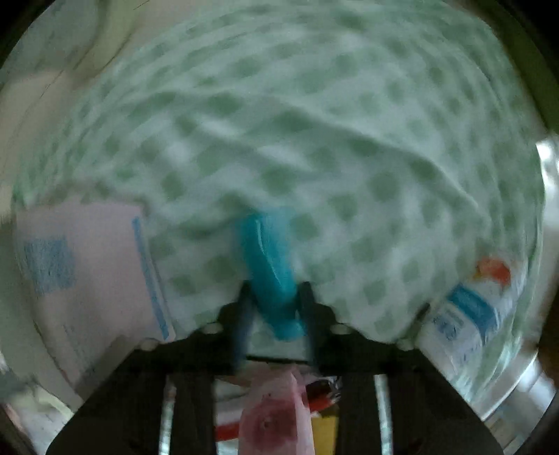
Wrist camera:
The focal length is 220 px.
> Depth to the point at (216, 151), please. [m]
0.110
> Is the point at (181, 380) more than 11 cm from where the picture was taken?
no
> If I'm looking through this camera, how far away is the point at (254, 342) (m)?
0.136
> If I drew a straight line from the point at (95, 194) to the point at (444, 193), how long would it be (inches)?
9.7
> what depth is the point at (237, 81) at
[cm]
10.3
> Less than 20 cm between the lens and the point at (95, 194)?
yes
